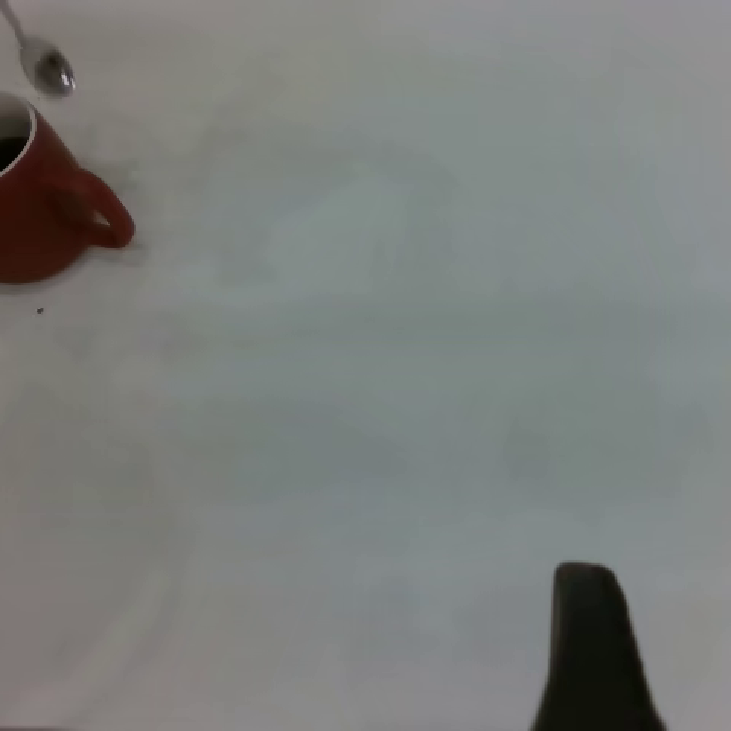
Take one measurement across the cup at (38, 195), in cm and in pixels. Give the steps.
Physical size ≈ 10.3 cm
Endpoints: (38, 111), (38, 279)
Size in the image = 279 - 111 = 168 px
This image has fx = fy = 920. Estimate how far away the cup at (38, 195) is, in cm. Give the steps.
Distance from the camera = focal length · physical size / size in the image = 920 · 10.3 / 168 = 56.4 cm
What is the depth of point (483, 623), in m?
0.467
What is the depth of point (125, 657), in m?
0.463
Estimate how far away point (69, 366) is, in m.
0.548
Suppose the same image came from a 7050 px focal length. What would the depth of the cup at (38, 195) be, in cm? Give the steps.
Distance from the camera = focal length · physical size / size in the image = 7050 · 10.3 / 168 = 432.2 cm
